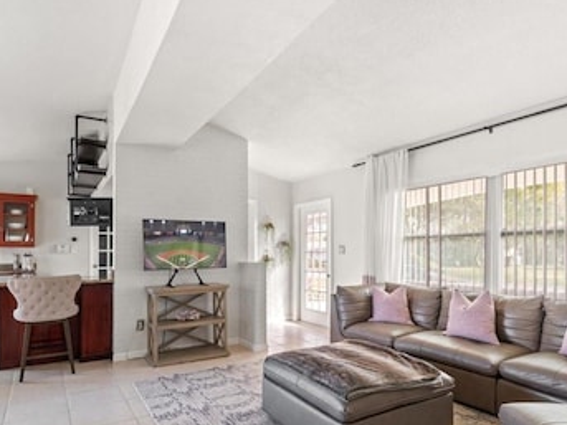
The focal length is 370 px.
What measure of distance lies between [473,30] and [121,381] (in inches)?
157

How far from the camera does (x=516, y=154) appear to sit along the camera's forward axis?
3764mm

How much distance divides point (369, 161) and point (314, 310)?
2.61m

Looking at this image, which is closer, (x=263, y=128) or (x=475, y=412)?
(x=475, y=412)

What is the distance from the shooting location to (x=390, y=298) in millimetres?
3961

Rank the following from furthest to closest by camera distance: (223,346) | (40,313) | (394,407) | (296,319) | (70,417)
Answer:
(296,319) > (223,346) > (40,313) > (70,417) > (394,407)

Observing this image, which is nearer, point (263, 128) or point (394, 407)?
point (394, 407)

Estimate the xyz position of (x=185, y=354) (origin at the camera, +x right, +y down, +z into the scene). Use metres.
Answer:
(-1.11, 1.64, 4.03)

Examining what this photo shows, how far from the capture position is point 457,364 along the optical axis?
2841 millimetres

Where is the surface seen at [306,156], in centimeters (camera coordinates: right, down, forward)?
(32, -74, 558)

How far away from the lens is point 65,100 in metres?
4.06

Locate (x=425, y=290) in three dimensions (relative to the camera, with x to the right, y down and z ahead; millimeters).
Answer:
(1501, 862, 3907)

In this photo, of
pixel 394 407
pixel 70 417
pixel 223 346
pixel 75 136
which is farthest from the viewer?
pixel 75 136

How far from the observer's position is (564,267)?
3.31 meters

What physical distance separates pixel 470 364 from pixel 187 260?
10.2 ft

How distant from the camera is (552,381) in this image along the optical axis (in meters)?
2.29

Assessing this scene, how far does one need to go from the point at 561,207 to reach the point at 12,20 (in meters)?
4.52

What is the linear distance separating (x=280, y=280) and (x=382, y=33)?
15.1ft

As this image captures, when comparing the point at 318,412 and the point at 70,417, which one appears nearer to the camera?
the point at 318,412

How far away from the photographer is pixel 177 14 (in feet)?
6.62

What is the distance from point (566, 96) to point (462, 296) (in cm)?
191

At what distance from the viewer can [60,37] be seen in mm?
2985

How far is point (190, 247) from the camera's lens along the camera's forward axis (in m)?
4.44
